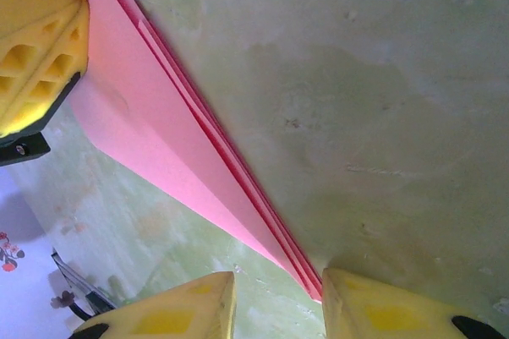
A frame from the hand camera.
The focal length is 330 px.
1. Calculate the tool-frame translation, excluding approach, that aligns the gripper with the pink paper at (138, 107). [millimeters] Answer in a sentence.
The gripper should go 52 millimetres to the left and 37 millimetres up.
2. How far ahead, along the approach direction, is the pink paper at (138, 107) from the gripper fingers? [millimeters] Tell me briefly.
50 millimetres in the pointing direction.
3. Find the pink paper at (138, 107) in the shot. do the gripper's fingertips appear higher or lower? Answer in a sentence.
In the shot, the gripper's fingertips appear lower than the pink paper at (138, 107).
